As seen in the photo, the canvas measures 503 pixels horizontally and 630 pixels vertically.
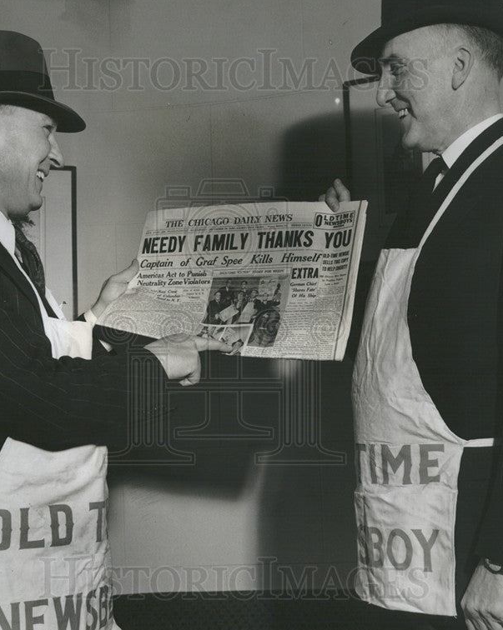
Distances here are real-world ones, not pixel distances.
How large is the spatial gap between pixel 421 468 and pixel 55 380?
2.31 feet

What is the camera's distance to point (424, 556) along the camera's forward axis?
149 centimetres

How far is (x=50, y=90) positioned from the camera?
4.95ft

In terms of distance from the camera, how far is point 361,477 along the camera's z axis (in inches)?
60.2

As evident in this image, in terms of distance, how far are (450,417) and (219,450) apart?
44cm

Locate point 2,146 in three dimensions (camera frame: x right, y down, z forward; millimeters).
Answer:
(-471, -320, 1488)

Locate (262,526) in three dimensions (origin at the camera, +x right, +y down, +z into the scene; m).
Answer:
(0.02, 0.42, 1.55)

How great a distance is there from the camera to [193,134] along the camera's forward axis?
1529mm

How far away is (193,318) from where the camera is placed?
59.1 inches

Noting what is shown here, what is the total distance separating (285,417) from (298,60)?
685 millimetres

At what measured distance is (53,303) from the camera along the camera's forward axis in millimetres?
1511

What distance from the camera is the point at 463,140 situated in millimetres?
1513

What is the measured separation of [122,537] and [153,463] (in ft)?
0.53

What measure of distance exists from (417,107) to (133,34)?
56 centimetres

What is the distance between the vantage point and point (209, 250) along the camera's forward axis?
1513 mm

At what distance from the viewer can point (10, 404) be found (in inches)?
57.0

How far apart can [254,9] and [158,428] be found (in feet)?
2.71

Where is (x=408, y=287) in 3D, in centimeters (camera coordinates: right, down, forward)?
(29, -5, 150)
